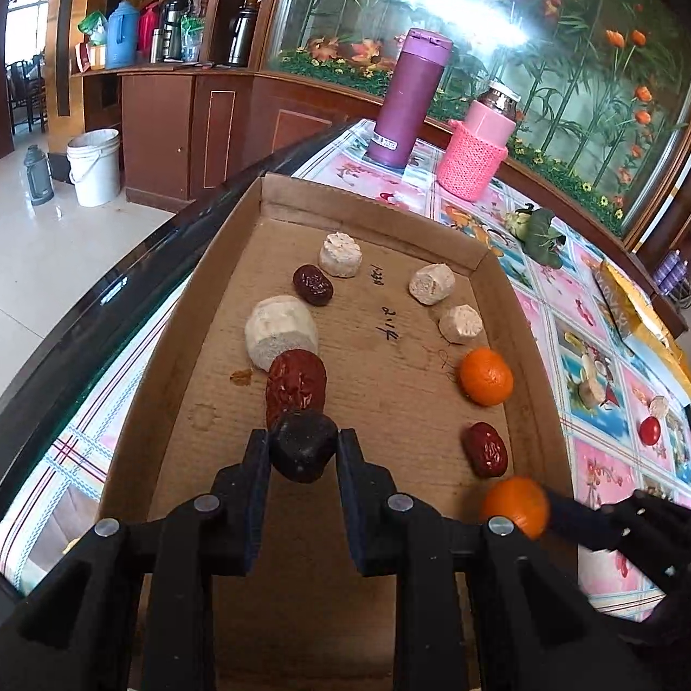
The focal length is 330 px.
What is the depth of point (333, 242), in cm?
21.5
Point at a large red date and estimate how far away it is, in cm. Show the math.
Position in the image: (296, 387)
Edges: (265, 389), (325, 389)
Apparent size = 325 - 265 = 60 px
Real size ≈ 2.7 cm
Depth = focal length * real size / apparent size = 330 * 2.7 / 60 = 14.9 cm
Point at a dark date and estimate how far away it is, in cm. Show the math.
Position in the image: (304, 446)
Edges: (271, 426), (329, 460)
Apparent size = sqrt((329 - 271)^2 + (460 - 426)^2) = 67 px
Real size ≈ 2.4 cm
Depth = focal length * real size / apparent size = 330 * 2.4 / 67 = 11.8 cm
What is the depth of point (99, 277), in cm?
114.5
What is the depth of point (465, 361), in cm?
18.0
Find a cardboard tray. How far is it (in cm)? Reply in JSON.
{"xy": [208, 290], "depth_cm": 17.2}
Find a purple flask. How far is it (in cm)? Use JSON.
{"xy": [406, 122], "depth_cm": 35.9}
